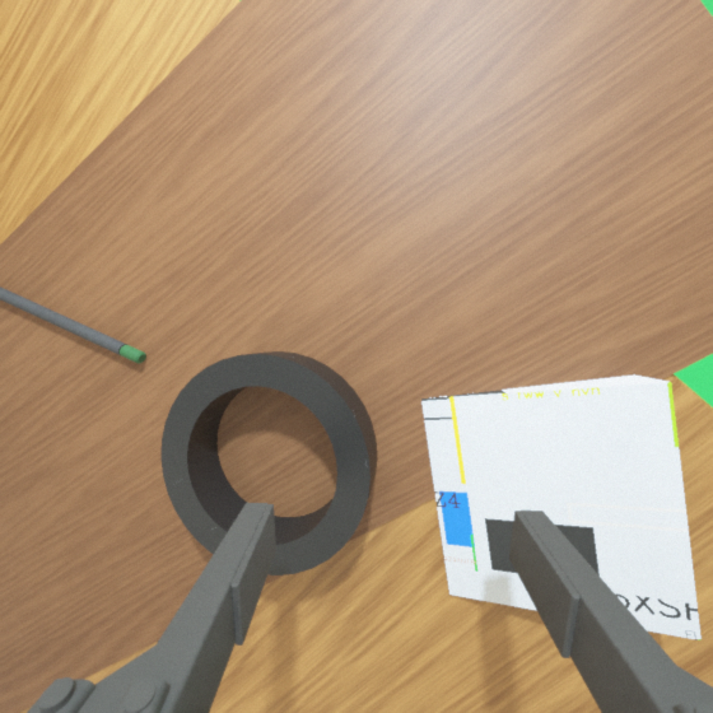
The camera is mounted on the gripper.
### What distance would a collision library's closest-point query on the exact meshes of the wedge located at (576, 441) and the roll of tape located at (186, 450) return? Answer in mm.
25

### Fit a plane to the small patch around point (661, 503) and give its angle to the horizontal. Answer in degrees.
13

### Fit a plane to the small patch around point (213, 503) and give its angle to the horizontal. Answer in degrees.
90

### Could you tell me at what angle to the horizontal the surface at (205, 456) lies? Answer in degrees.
90

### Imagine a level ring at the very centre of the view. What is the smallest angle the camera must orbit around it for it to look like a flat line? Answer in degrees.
78

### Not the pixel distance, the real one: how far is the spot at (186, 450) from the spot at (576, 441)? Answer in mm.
176

